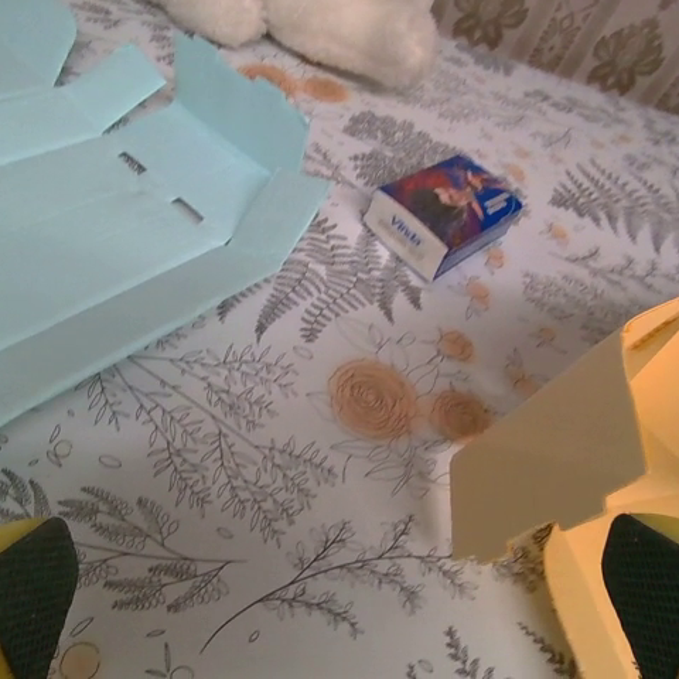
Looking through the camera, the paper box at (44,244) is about 236 millimetres away.
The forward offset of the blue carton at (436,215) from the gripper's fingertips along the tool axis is 208 millimetres.
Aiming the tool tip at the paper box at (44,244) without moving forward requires 126 millimetres to the left and 6 millimetres up.
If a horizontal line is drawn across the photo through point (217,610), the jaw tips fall above it.
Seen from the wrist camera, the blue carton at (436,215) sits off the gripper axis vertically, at 7 millimetres up.
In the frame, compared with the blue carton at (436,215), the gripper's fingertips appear lower.
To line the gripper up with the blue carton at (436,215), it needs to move 51 millimetres to the right.
